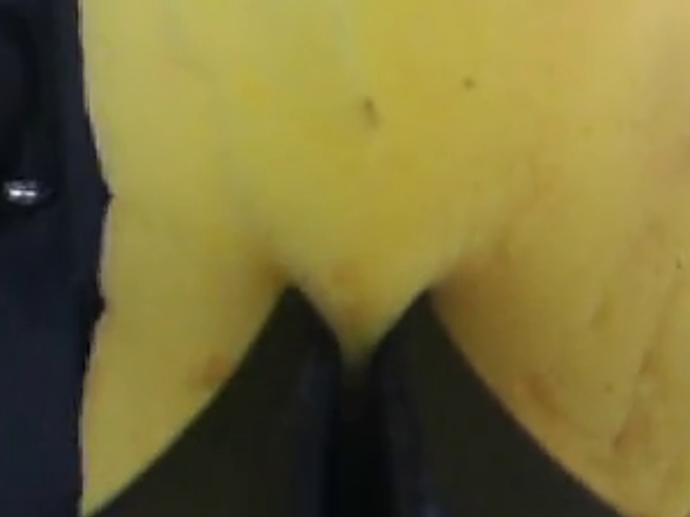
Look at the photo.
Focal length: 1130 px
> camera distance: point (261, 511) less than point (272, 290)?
Yes
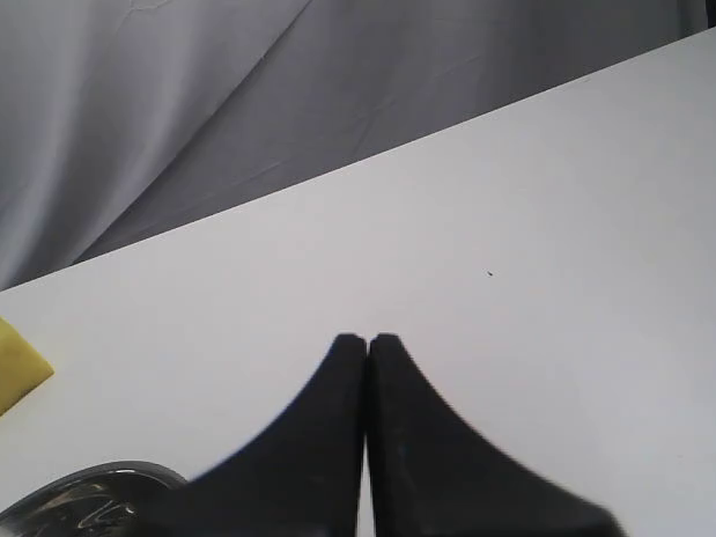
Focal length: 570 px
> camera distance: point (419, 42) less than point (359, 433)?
No
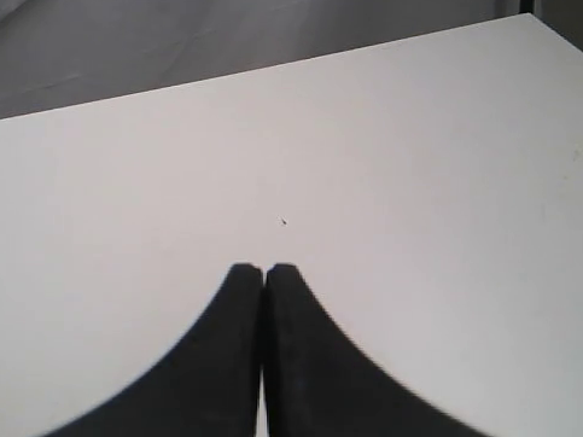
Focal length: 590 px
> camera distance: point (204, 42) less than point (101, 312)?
No
